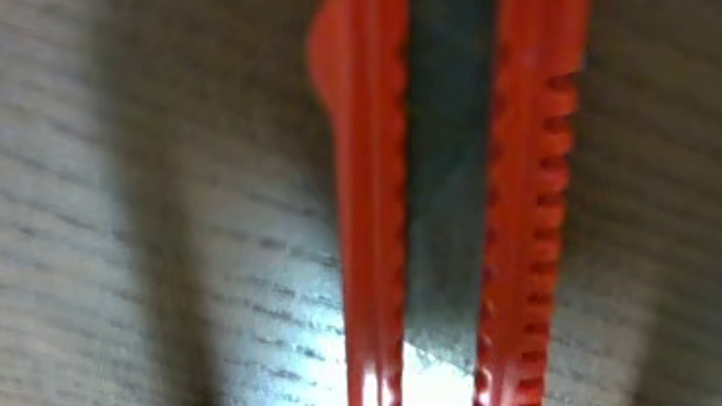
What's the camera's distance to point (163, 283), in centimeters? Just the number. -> 8.3
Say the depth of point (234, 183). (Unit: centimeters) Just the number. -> 7.7
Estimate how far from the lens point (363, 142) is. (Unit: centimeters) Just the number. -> 6.5
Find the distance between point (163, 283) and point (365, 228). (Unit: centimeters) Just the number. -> 3.1
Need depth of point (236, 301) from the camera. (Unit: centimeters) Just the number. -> 8.4
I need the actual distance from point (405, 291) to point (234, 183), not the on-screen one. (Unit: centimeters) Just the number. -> 2.4
